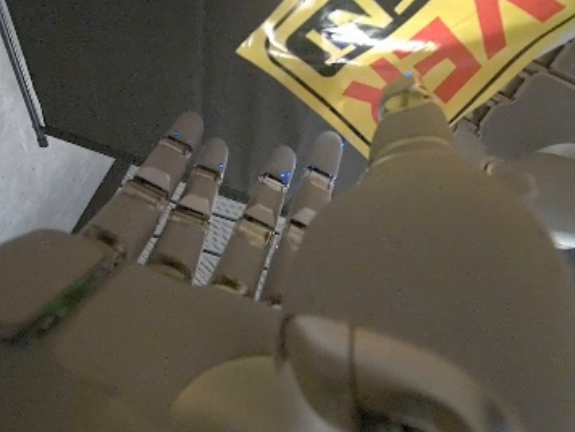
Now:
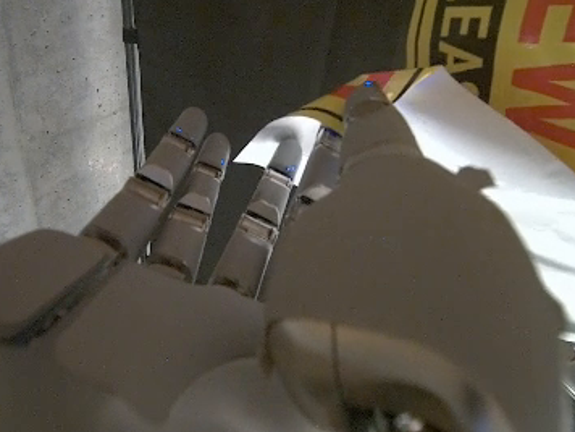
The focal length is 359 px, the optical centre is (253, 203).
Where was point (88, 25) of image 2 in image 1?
out of view
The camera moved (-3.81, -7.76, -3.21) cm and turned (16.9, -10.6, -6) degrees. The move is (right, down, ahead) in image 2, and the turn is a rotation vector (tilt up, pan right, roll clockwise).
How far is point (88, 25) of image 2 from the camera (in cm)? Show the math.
In image 1: out of view, so can't triangulate
Depth: about 68.2 cm
